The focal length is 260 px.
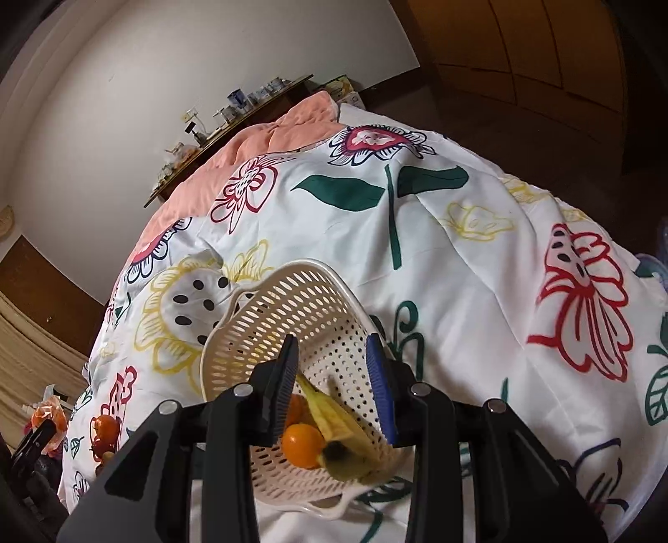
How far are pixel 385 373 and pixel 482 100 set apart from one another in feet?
6.800

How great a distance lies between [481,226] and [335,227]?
0.527ft

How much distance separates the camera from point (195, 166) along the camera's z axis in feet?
6.711

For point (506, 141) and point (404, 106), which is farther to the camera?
point (404, 106)

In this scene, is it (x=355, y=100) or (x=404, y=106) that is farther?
(x=355, y=100)

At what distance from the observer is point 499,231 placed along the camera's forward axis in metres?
0.212

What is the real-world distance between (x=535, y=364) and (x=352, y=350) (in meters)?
0.147

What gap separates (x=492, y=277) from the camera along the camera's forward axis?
0.181m

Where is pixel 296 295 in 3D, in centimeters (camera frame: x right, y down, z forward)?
(-3.0, 1.7, 21.8)

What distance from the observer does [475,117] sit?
138.1 centimetres

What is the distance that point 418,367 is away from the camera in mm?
166

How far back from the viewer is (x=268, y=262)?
12.45 inches

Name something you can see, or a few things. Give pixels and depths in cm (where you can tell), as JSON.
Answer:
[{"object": "banana", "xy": [334, 422]}, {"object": "shelf", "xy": [234, 125], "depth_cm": 184.4}, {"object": "basket", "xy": [292, 293], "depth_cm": 21.6}, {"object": "bedspread", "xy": [459, 272], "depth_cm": 20.1}]

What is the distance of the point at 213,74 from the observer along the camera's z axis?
179.1 cm

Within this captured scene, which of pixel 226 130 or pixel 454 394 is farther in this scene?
pixel 226 130

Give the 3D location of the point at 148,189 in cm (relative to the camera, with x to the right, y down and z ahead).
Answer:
(-210.8, -99.2, 229.3)

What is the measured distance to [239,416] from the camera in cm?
6.3

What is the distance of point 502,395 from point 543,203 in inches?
9.79
